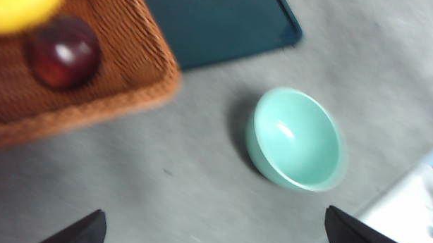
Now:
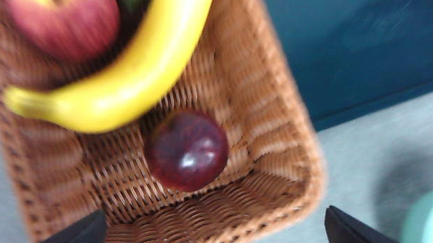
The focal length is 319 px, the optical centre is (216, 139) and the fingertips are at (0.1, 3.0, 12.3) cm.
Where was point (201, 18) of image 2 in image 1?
out of view
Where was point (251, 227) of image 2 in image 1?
[119, 98]
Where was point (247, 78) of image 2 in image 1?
[115, 10]
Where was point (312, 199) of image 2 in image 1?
[169, 84]
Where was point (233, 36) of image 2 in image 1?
out of view
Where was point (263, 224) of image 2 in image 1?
[130, 96]
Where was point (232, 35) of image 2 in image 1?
out of view
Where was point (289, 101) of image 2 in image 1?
[147, 18]
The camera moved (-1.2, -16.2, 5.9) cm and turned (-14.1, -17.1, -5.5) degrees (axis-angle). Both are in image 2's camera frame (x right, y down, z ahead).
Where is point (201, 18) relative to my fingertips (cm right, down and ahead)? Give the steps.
In image 1: out of view, so can't triangulate
Depth by eye ≈ 23.4 cm
Right of the camera = (x - centre x) · depth / focal length = (201 - 216) · 23.4 / 319 = -1.1 cm
Down from the camera = (y - centre y) · depth / focal length = (18 - 139) · 23.4 / 319 = -8.9 cm
From the fingertips = (right, down, depth) - fingertips = (-1.1, -8.9, 23.4) - (0.1, 3.0, 12.3) = (-1.2, -11.9, 11.1) cm
Between the fingers? no
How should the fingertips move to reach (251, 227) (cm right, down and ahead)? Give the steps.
In image 1: (119, 98)
Lens distortion: small
Corrected for the turn = (119, 98) rotated by (14.1, 17.1, 5.5) degrees = (223, 12)
Disparity in y = 12 - 227 = -215 px
Pixels from centre = 12 - 139 = -127 px
Depth = (focal length · move down - pixels from centre · move ahead) / disparity = (319 · (-16.2) - (-127) · 5.9) / (-215) = (-5167.8 - (-749.3)) / (-215) = -4418.5 / (-215) = 20.6 cm
Right of the camera = (x - centre x) · depth / focal length = (251 - 216) · 20.6 / 319 = 2.3 cm
Down from the camera = (y - centre y) · depth / focal length = (227 - 139) · 20.6 / 319 = 5.7 cm
From the fingertips = (right, down, depth) - fingertips = (2.3, 5.7, 20.6) - (0.1, 3.0, 12.3) = (2.2, 2.7, 8.3) cm
Between the fingers? no
